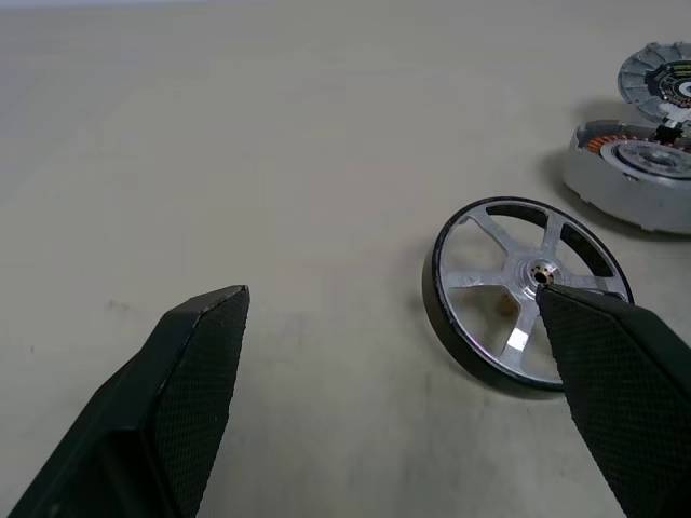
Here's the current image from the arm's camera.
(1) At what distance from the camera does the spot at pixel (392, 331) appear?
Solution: 6.4 inches.
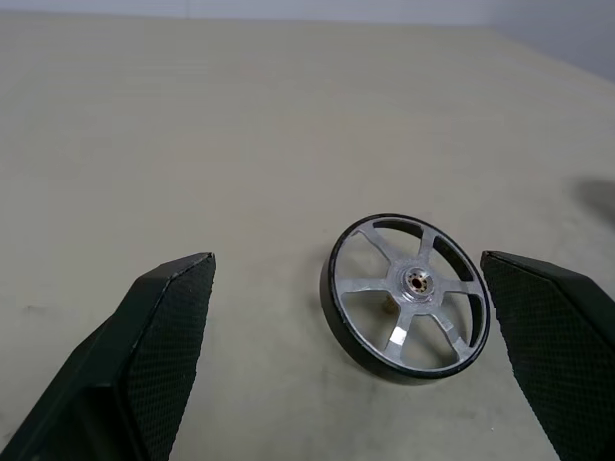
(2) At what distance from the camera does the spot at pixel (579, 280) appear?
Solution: 2.9 inches.
